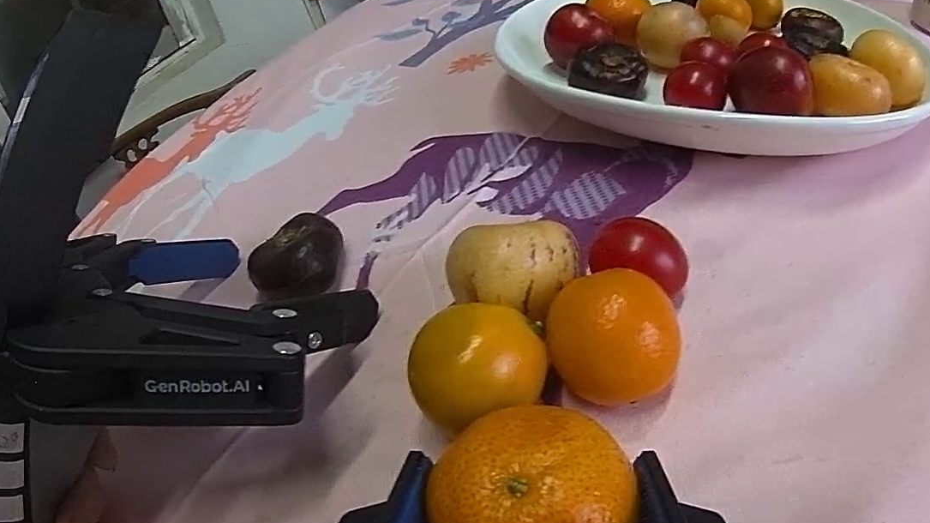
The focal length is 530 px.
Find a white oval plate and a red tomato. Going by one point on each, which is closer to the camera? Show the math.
White oval plate: pixel (719, 138), depth ≈ 18.4 cm
Red tomato: pixel (638, 254), depth ≈ 15.6 cm
Compare the depths: 15.6 < 18.4
Answer: red tomato
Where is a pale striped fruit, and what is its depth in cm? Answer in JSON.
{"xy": [510, 266], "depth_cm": 14.8}
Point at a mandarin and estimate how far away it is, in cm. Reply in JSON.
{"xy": [531, 519], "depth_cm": 9.6}
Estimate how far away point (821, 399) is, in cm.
13.6
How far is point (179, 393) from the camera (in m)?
0.105
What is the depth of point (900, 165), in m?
0.196
